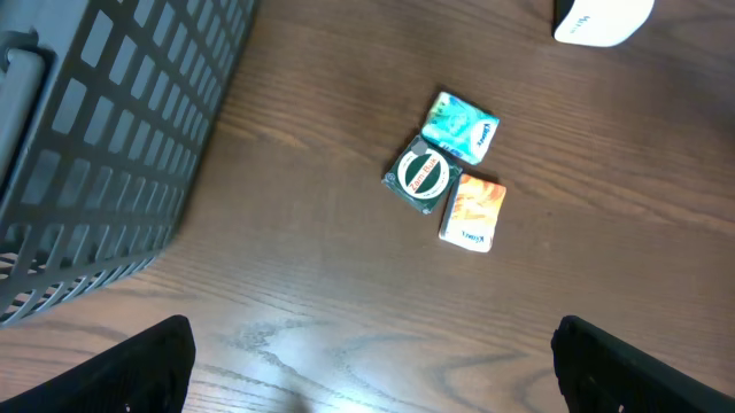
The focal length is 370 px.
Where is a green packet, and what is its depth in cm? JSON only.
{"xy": [422, 176], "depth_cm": 40.1}
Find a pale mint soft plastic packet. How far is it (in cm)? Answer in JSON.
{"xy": [461, 127], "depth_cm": 40.1}
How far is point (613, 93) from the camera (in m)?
0.457
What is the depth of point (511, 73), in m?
0.447
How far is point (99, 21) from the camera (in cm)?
16.9
